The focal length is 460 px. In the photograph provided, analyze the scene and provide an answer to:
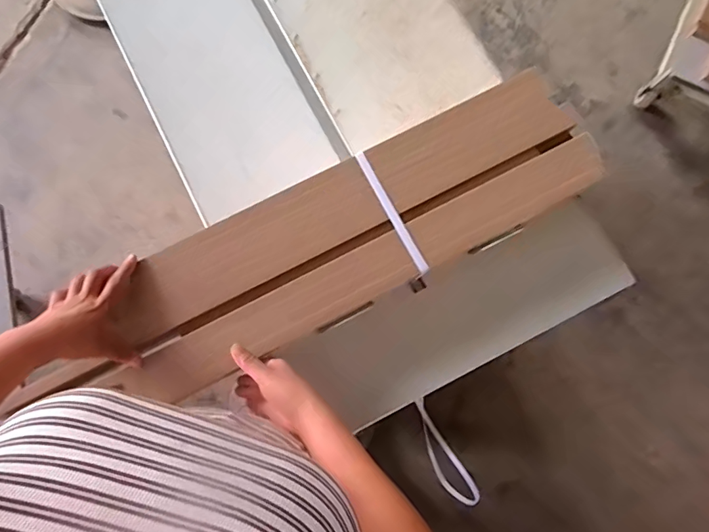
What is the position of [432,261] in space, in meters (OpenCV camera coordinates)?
(0.109, -0.007, 0.666)

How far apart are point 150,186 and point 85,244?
274 mm

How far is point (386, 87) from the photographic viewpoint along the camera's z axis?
794 millimetres

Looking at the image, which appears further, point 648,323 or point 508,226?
point 648,323

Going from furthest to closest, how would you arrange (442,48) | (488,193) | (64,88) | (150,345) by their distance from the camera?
(64,88)
(442,48)
(488,193)
(150,345)

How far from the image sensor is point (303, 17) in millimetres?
811

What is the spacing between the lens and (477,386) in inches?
63.09

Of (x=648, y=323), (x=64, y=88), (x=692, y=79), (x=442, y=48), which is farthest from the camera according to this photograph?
(x=648, y=323)

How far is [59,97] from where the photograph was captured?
138.3 centimetres

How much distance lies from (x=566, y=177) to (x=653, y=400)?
1.137 metres

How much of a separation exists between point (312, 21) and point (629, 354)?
1394 millimetres

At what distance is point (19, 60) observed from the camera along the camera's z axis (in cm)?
134.8

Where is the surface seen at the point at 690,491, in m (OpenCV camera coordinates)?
(1.072, 0.723, 1.573)

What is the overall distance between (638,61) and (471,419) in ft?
4.525

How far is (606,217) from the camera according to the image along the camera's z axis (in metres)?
1.651

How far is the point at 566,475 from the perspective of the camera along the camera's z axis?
152.2 centimetres

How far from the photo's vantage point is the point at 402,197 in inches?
26.77

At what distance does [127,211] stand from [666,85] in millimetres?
1730

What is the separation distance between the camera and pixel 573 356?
1574 mm

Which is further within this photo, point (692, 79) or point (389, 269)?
point (692, 79)

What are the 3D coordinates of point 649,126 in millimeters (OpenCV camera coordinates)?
(985, -468, 1638)

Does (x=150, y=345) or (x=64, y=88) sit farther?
(x=64, y=88)

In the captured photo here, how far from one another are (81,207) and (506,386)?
1478 millimetres
